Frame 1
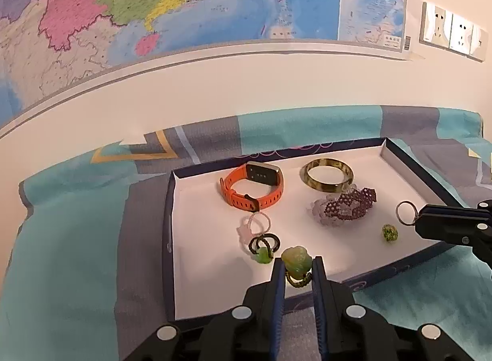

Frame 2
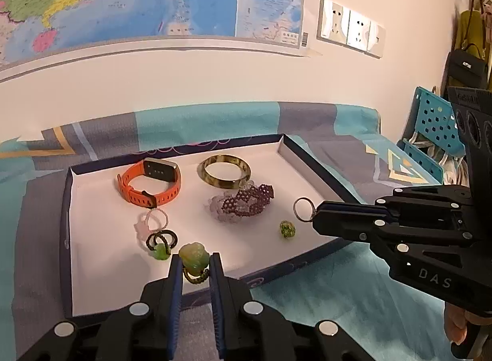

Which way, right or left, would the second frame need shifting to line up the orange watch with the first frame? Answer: right
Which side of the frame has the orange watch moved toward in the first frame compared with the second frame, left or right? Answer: right
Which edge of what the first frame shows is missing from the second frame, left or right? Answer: left
